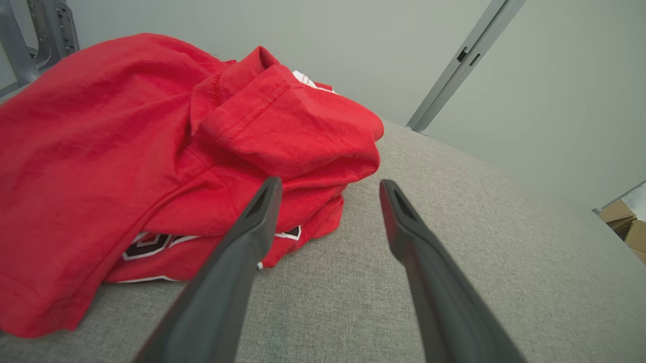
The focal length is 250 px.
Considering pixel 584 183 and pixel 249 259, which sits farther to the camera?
pixel 584 183

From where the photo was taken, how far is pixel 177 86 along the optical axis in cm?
16.5

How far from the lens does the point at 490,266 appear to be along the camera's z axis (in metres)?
0.24

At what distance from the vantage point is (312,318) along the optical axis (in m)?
0.16

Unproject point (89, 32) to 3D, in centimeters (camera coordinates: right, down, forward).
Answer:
(-50.8, -31.3, 51.2)

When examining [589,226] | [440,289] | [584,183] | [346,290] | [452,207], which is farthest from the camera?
[584,183]

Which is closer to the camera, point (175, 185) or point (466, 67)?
point (175, 185)

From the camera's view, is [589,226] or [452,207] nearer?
[452,207]

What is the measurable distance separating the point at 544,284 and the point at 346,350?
0.799ft

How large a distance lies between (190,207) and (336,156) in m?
0.09

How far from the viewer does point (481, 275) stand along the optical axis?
23.2 cm

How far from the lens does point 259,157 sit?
5.43 inches

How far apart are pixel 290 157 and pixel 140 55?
118 mm

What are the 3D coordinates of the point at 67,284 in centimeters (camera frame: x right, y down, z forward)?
(-11.8, 5.2, 10.8)

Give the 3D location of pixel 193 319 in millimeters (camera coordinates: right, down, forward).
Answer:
(-30, 34, 57)

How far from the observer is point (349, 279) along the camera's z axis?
7.36 inches

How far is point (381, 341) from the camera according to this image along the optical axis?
0.17 metres

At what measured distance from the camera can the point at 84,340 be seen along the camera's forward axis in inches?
4.62

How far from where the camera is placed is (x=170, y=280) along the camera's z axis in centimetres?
13.7

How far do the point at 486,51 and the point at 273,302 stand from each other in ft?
2.30

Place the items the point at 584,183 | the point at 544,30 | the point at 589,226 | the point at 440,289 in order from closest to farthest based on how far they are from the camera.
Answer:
the point at 440,289 → the point at 589,226 → the point at 544,30 → the point at 584,183

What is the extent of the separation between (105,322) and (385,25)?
597 millimetres

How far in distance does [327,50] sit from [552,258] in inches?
20.50
